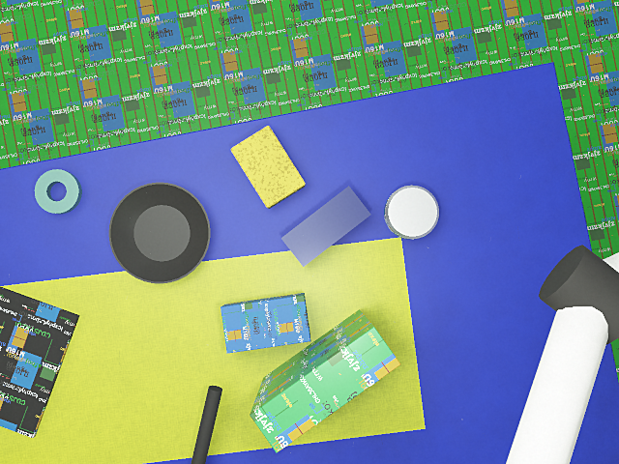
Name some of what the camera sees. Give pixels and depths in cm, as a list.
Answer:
- sponge (268, 167): 125.1 cm
- plate (160, 233): 127.8 cm

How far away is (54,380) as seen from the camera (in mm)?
1268

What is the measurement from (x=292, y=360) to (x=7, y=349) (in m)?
0.458

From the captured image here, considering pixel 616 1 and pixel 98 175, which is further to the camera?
pixel 616 1

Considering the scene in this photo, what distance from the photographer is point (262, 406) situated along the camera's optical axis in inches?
38.57

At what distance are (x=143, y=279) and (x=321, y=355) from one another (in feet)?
1.162

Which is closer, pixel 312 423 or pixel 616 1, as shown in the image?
pixel 312 423

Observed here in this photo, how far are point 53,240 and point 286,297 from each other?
395 mm

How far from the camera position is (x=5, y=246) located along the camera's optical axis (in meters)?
1.282

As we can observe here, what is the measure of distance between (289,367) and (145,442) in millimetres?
294

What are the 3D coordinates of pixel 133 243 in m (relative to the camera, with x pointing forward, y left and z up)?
(1.277, 0.283, -0.018)

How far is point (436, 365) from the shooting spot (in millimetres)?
1277

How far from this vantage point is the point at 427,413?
1275 mm

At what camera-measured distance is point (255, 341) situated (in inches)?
47.39

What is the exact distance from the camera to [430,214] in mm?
1248

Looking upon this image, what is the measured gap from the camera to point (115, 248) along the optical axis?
1260 mm

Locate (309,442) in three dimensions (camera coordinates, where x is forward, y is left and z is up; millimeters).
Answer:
(1273, -1, -338)

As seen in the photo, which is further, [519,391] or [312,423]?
[519,391]
